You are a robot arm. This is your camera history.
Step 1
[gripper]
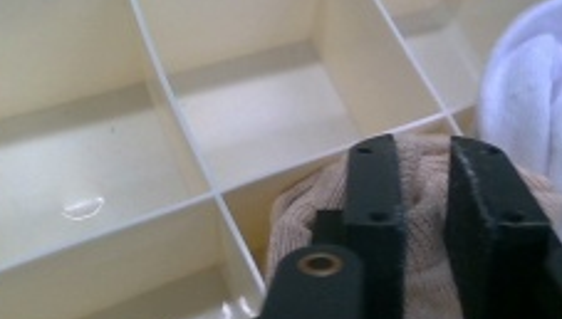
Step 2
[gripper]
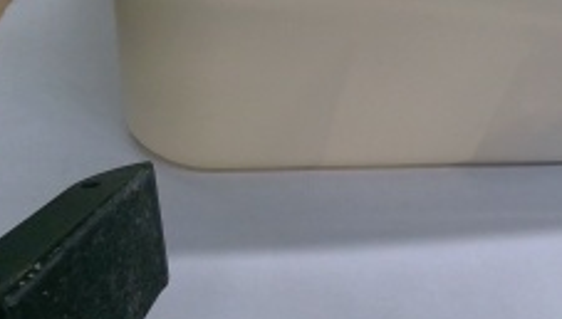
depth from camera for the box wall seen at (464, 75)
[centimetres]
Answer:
Seen from the camera, the box wall seen at (464, 75) lies at a depth of 15.9 centimetres.
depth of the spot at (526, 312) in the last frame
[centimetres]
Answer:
The spot at (526, 312) in the last frame sits 14.1 centimetres from the camera.
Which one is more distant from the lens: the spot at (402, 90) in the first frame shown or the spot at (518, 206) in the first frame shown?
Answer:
Of the spot at (402, 90) in the first frame shown and the spot at (518, 206) in the first frame shown, the one farther from the camera is the spot at (402, 90) in the first frame shown.
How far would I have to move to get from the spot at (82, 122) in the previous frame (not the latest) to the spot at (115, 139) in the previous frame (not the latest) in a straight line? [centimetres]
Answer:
The vector from the spot at (82, 122) in the previous frame (not the latest) to the spot at (115, 139) in the previous frame (not the latest) has a length of 1.1 centimetres.
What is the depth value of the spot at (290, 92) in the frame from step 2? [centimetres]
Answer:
The camera sees the spot at (290, 92) in the frame from step 2 at a depth of 15.3 centimetres.
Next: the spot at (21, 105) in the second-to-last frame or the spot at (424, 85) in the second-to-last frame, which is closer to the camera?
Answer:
Looking at the spot at (21, 105) in the second-to-last frame and the spot at (424, 85) in the second-to-last frame, the camera sits closer to the spot at (424, 85) in the second-to-last frame.
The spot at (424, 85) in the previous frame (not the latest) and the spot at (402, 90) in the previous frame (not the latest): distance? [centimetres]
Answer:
Straight-line distance, the spot at (424, 85) in the previous frame (not the latest) to the spot at (402, 90) in the previous frame (not the latest): 1.2 centimetres.
